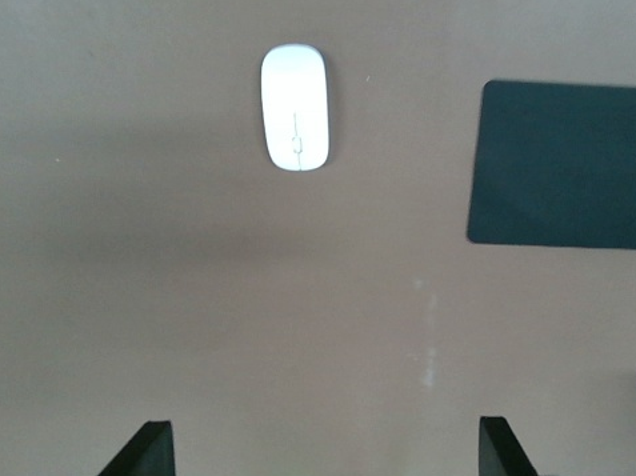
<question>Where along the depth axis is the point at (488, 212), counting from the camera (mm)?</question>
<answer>505 mm</answer>
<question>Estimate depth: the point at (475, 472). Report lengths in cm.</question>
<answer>62.6 cm</answer>
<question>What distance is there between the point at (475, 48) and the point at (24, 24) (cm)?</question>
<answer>40.1 cm</answer>
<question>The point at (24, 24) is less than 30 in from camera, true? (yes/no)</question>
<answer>yes</answer>
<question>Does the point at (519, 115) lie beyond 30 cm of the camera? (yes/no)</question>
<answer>yes</answer>
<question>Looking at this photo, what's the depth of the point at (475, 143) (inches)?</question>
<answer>19.0 in</answer>
